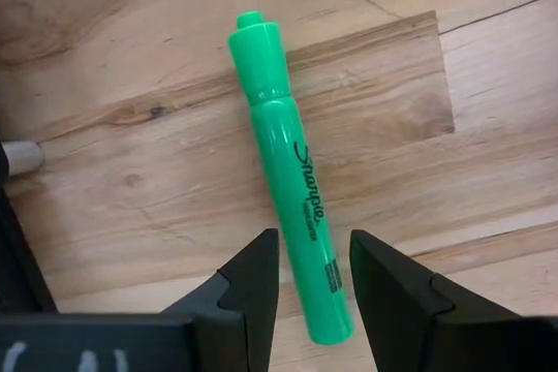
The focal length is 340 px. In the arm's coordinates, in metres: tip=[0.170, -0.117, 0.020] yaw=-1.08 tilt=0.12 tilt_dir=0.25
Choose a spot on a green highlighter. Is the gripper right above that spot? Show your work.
Green highlighter: pixel (295, 196)
Spot straight below the gripper: (317, 241)
Offset right in the picture ≈ -0.008 m
Offset up in the picture ≈ 0.015 m
Picture right, in the arm's axes = (cos(yaw), sin(yaw)) = (cos(-1.08), sin(-1.08)) = (0.471, -0.882)
Picture up, in the arm's axes = (-sin(yaw), cos(yaw)) = (0.882, 0.471)
Move = offset right × picture right + offset up × picture up = -0.008 × (0.471, -0.882) + 0.015 × (0.882, 0.471) = (0.009, 0.014) m
Goal = tip + move = (0.170, -0.117) + (0.009, 0.014) = (0.179, -0.103) m
Distance to move = √(0.009² + 0.014²) = 0.017 m
Lined up (within 0.02 m)? 0.017 < 0.02, so yes
